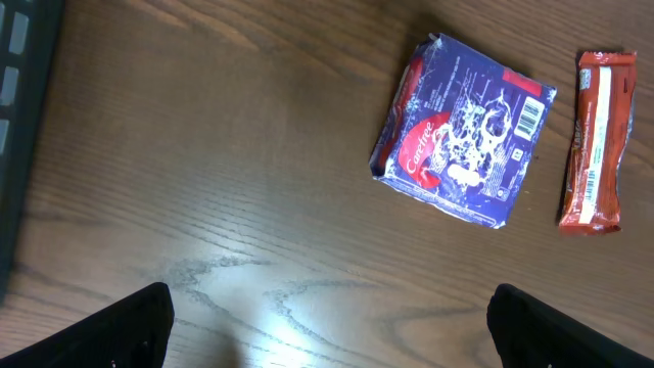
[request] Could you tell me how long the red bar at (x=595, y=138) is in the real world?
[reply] Looks like 180 millimetres.
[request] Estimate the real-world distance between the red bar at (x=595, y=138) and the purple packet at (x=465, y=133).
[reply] Roughly 164 millimetres in a straight line.
